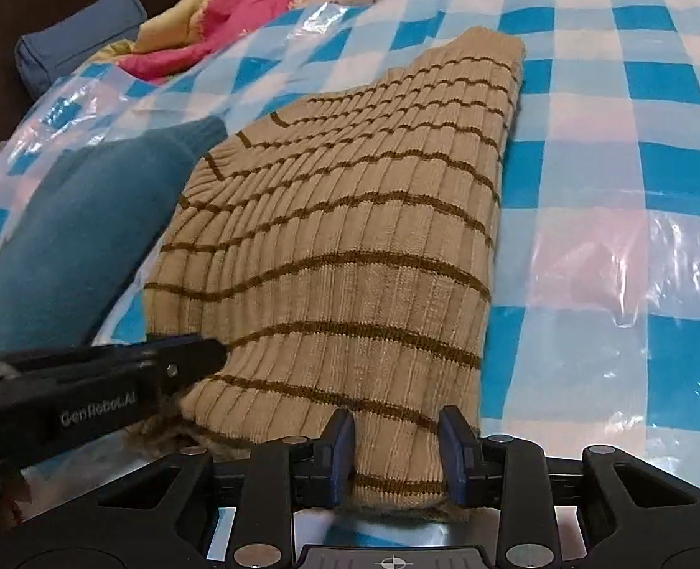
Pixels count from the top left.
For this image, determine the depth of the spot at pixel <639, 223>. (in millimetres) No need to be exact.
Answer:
188
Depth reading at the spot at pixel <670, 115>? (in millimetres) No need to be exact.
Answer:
224
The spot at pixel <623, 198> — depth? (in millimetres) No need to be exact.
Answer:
200
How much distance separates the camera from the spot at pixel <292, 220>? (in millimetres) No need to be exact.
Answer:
209
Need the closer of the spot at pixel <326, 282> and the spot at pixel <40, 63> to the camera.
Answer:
spot at pixel <326, 282>
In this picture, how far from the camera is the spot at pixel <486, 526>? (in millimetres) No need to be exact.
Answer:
131
